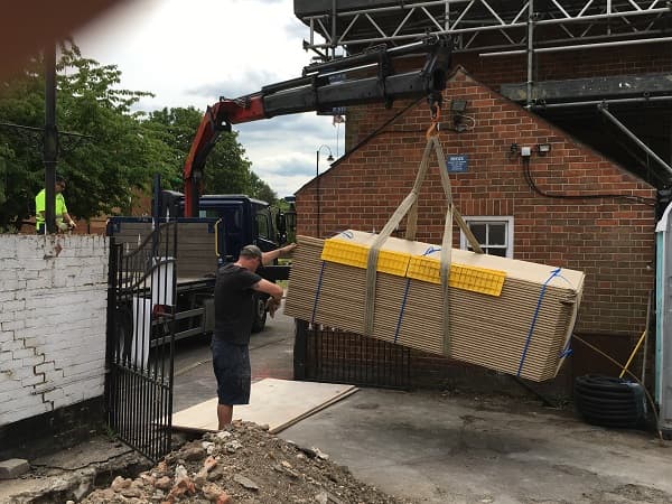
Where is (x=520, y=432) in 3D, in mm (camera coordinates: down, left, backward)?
(1926, -1961, -6492)

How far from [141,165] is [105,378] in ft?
35.8

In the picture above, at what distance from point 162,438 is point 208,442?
728 mm

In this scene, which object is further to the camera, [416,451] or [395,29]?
[395,29]

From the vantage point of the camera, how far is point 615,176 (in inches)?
296

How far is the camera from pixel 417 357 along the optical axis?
8414 mm

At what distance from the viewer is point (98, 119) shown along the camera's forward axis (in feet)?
43.8

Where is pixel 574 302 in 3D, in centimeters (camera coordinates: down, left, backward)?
(43, -200, -511)

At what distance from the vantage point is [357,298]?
19.2ft

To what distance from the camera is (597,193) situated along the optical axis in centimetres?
760

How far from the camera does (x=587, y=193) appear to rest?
7.65 m

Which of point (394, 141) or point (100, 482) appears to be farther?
point (394, 141)

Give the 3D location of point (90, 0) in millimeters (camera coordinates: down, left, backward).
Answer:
(-259, 253, -628)

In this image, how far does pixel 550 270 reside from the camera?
5.66 metres

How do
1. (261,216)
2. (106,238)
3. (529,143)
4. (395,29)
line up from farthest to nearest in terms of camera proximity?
1. (261,216)
2. (395,29)
3. (529,143)
4. (106,238)

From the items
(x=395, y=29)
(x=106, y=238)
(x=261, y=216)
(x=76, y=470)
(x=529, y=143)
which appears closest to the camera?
(x=76, y=470)

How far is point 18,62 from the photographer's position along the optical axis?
2.22 feet

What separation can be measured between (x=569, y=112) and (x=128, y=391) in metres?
7.22

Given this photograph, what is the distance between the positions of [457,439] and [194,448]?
2.76 m

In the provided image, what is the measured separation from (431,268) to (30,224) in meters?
11.0

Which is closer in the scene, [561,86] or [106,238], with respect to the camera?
[106,238]

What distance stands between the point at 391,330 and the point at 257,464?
5.99ft

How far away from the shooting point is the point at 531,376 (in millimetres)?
5105
